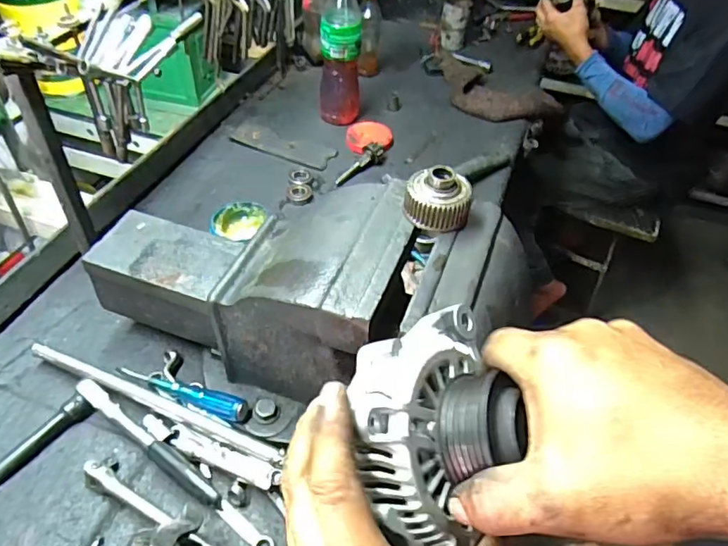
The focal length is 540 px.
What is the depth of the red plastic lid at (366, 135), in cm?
103.8
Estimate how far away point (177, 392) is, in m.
0.656
